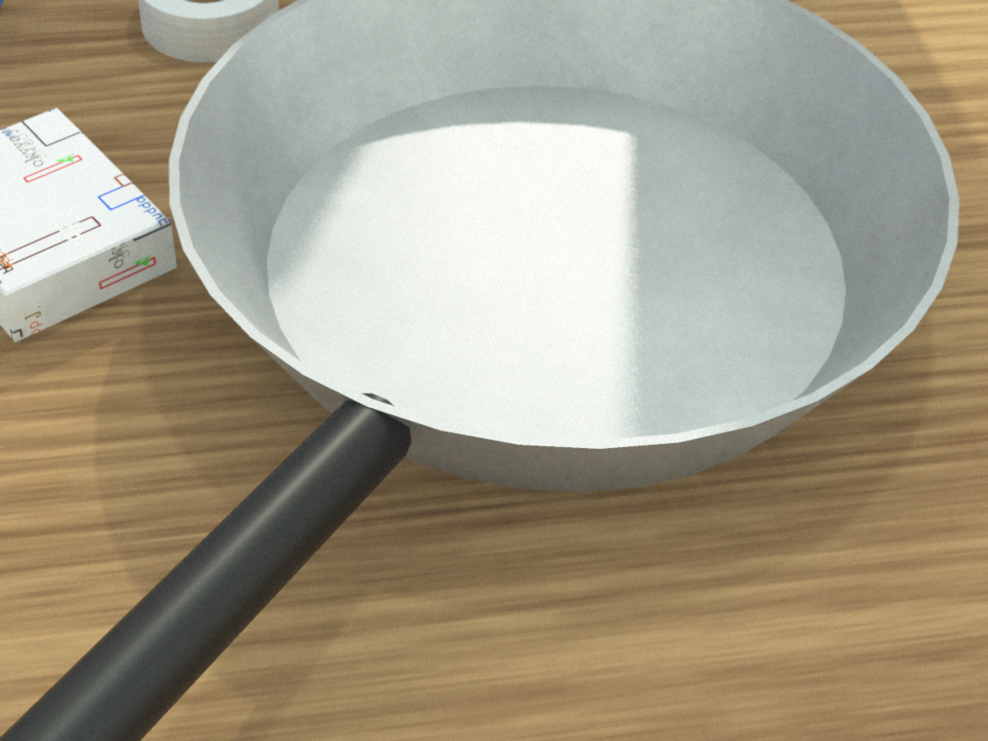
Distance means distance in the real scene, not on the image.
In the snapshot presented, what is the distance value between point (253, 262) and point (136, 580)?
0.392 ft

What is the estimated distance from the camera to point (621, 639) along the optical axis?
1.547ft

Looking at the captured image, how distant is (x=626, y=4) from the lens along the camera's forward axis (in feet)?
2.058

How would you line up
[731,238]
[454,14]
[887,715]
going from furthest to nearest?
[454,14]
[731,238]
[887,715]

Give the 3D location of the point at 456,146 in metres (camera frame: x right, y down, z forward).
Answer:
(-0.013, -0.077, 0.611)

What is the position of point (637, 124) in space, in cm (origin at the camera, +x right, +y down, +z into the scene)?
(5.1, -8.6, 62.3)

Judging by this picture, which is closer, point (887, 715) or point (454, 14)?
point (887, 715)

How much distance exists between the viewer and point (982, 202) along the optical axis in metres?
0.605

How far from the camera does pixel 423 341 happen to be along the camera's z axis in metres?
0.543

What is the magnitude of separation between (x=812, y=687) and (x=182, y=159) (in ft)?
0.796

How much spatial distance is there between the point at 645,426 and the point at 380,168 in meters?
0.143

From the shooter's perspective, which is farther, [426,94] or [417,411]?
[426,94]

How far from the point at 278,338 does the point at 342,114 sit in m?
0.115

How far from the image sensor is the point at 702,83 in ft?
2.048

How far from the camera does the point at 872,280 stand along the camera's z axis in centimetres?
55.2

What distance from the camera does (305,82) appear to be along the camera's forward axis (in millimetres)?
599

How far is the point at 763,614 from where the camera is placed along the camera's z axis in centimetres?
47.9

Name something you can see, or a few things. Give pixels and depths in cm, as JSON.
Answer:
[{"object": "pan", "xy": [524, 265], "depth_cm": 56.9}]
